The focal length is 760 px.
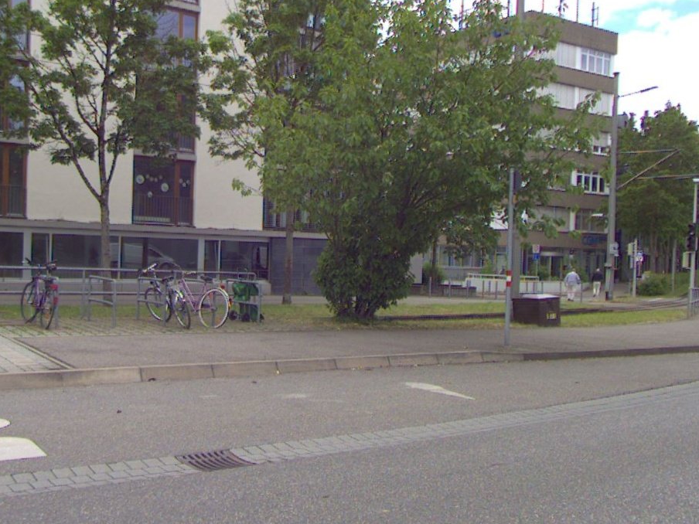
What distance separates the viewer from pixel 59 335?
1050cm

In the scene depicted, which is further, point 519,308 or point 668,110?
point 668,110

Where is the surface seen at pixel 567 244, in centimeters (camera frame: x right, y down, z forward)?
(1806, -142, 6991)

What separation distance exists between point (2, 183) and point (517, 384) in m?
19.5

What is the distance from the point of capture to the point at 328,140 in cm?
1292

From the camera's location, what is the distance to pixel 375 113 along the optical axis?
14.6 metres

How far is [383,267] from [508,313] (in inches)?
206

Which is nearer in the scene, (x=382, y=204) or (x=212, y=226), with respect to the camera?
(x=382, y=204)

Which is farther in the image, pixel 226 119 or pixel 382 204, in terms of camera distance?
pixel 226 119

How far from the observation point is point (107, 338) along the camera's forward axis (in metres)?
10.6

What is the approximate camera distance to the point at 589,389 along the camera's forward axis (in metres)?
10.5

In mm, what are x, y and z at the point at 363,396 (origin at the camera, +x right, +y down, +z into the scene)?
(122, 1444, 8724)

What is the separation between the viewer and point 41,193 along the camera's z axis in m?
24.4

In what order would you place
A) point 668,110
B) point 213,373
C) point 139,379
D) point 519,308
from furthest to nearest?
point 668,110
point 519,308
point 213,373
point 139,379

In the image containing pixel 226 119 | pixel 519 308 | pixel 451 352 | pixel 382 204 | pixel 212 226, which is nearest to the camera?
pixel 451 352

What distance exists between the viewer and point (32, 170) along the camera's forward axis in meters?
24.2

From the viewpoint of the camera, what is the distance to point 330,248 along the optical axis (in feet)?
51.8

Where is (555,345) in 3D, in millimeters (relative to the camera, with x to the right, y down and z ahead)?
(3450, 1393, 14054)

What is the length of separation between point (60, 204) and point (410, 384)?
18839 mm

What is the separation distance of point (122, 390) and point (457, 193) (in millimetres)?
9266

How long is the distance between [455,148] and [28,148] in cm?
1659

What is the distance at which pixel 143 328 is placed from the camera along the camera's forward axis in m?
11.9

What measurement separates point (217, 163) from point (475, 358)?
18.9 meters
